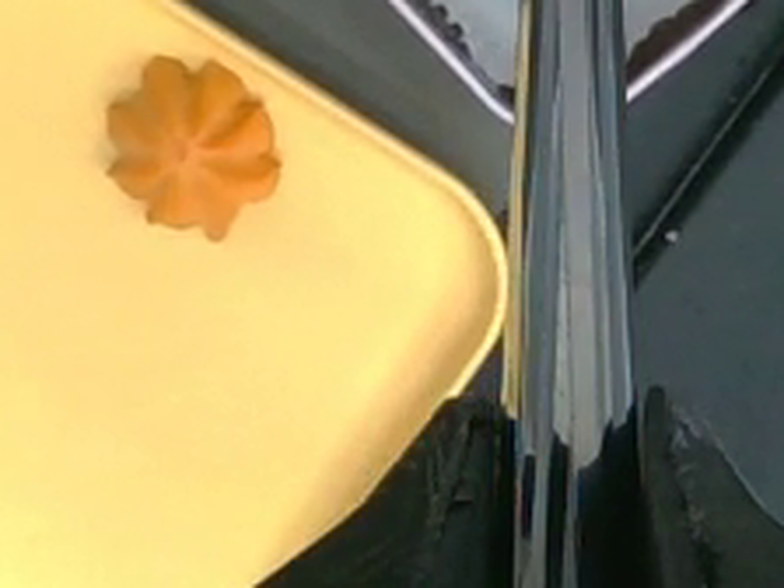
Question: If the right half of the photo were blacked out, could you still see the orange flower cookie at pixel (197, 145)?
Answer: Yes

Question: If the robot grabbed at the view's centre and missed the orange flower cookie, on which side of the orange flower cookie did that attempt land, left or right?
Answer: Right

